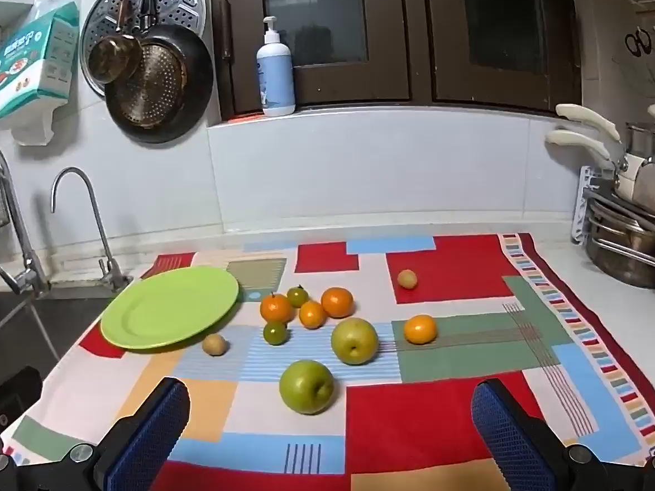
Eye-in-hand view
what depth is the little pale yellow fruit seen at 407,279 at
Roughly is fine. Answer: about 49 cm
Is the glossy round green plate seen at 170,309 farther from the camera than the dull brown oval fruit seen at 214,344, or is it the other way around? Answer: the glossy round green plate
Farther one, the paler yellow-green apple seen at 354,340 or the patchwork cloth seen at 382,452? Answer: the paler yellow-green apple
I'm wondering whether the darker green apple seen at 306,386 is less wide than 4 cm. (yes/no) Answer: no
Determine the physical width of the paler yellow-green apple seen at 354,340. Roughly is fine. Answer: about 5 cm
